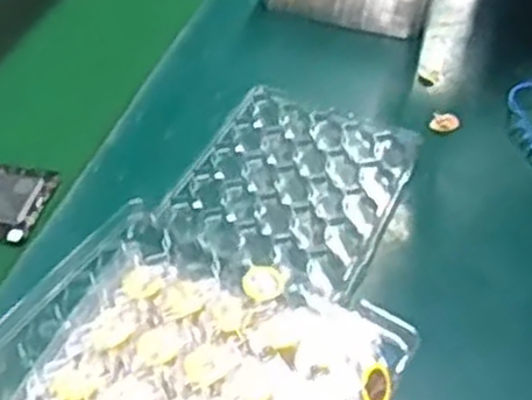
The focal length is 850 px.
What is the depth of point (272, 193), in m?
0.591
